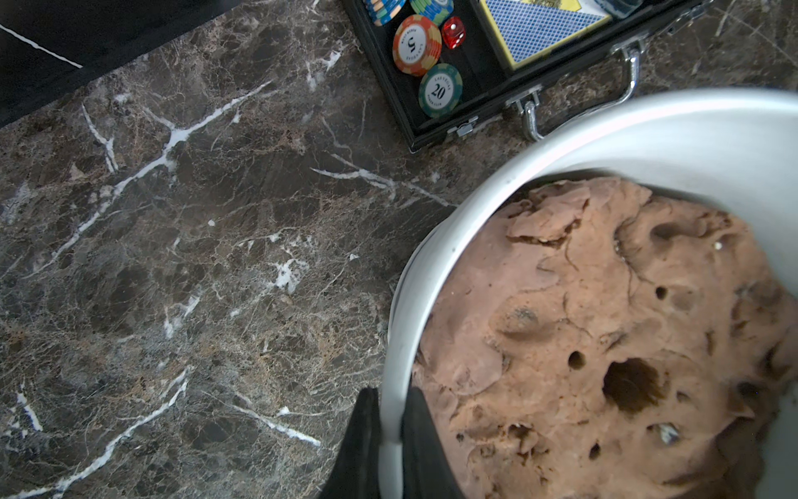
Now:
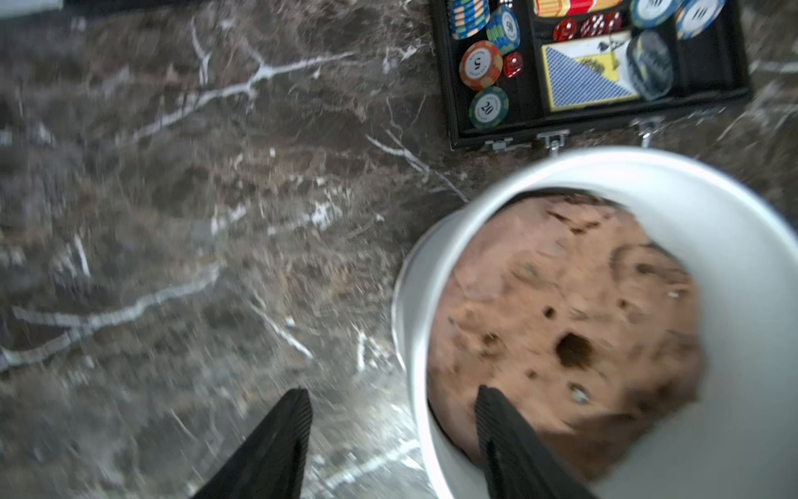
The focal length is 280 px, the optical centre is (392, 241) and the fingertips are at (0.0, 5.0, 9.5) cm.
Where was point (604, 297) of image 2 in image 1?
[633, 301]
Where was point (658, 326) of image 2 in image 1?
[720, 294]
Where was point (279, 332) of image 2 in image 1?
[275, 427]
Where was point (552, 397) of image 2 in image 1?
[634, 461]
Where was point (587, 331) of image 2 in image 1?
[633, 352]
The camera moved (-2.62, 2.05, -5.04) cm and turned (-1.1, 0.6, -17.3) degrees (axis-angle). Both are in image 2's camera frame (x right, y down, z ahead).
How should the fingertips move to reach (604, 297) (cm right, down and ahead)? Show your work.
In image 1: (633, 301)
Lens distortion: small
Without the rotation = (633, 301) rotated by (1.1, -0.6, 17.3) degrees = (599, 362)
Disparity in y = 362 - 297 = 65 px
Pixels from centre = 362 - 241 = 121 px
Depth = (focal length * move down - pixels from centre * move ahead) / disparity = (280 * 2.05 - 121 * (-5.04)) / 65 = (574 - (-609.84)) / 65 = 1183.84 / 65 = 18.2 cm
Right of the camera: about 13.8 cm
Down from the camera: about 3.4 cm
Offset = (right, down, depth) - fingertips = (13.8, 3.4, 18.2) - (0.0, 5.0, 9.5) = (13.8, -1.6, 8.7) cm
Is that point where the fingertips would close? no
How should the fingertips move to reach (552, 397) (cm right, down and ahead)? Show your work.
In image 1: (634, 461)
Lens distortion: small
Without the rotation = (634, 461) rotated by (1.1, -0.6, 17.3) degrees = (552, 511)
Disparity in y = 511 - 397 = 114 px
Pixels from centre = 511 - 241 = 270 px
Depth = (focal length * move down - pixels from centre * move ahead) / disparity = (280 * 2.05 - 270 * (-5.04)) / 114 = (574 - (-1360.8)) / 114 = 1934.8 / 114 = 17.0 cm
Right of the camera: about 9.8 cm
Down from the camera: about 8.9 cm
Offset = (right, down, depth) - fingertips = (9.8, 8.9, 17.0) - (0.0, 5.0, 9.5) = (9.8, 3.9, 7.5) cm
Is that point where the fingertips would close? no
